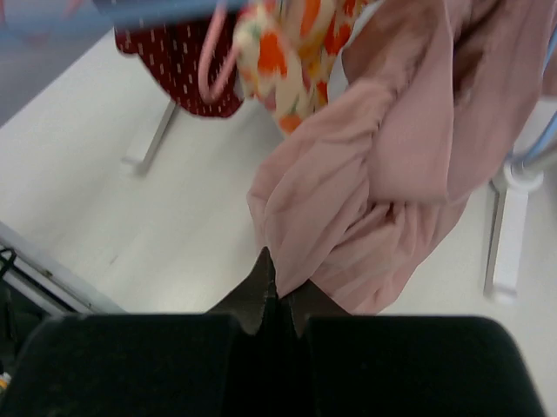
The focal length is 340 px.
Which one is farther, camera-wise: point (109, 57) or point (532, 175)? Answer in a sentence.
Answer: Point (109, 57) is further away.
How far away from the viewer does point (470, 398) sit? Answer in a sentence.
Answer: It's roughly 0.030 m from the lens.
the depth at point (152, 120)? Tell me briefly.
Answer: Roughly 0.515 m from the viewpoint.
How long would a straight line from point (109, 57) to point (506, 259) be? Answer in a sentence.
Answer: It comes to 0.686 m.
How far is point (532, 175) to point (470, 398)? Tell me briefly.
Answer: About 0.571 m apart.
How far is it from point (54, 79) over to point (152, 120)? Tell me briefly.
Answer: approx 0.194 m
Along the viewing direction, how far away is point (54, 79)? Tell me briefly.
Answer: Looks like 0.549 m.
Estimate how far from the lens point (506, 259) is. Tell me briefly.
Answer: Depth: 0.457 m.
